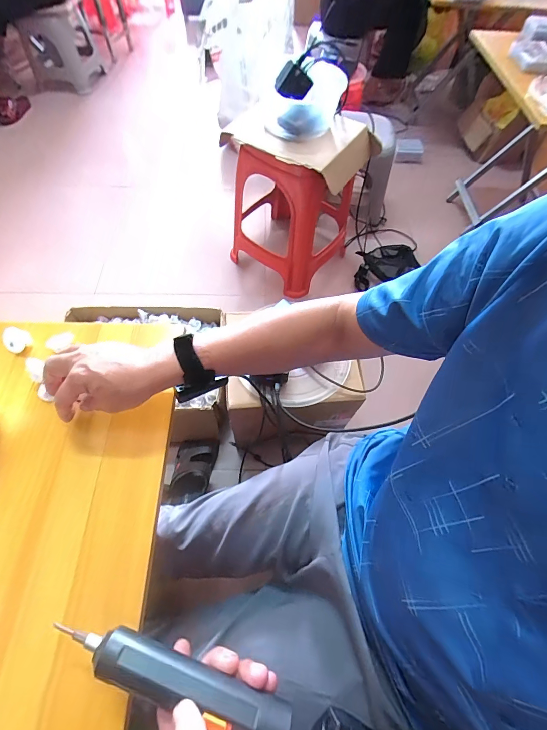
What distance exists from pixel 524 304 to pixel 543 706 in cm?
24.8

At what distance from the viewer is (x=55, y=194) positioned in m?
1.562

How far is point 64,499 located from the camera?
383 mm

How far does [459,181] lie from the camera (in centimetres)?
115.5

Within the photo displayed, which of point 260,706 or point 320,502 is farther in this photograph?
point 320,502

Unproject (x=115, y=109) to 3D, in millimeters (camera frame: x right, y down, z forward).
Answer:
(-762, -1231, 1577)

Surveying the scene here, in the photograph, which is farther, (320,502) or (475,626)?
(320,502)

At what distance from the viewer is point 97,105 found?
4.874ft

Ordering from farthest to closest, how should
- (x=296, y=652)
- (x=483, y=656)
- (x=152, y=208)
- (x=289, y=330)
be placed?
1. (x=152, y=208)
2. (x=296, y=652)
3. (x=289, y=330)
4. (x=483, y=656)

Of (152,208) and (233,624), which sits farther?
(152,208)

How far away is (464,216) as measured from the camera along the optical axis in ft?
4.058

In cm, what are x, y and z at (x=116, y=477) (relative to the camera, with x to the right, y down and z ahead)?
(-18.9, 13.6, 39.4)

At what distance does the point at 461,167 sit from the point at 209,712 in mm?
1553

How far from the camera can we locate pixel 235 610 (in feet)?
1.644

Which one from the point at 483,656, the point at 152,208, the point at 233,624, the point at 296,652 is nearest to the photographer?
the point at 483,656

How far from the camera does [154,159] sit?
1.551m

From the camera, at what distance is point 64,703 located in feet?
0.993

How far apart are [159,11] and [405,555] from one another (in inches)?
103.19

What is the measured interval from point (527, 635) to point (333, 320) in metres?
0.293

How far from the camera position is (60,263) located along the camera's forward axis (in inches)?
64.37

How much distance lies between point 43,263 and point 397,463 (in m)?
1.903

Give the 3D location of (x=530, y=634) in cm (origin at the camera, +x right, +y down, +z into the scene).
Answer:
(16.8, 17.6, 21.4)

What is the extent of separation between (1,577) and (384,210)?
4.620 feet
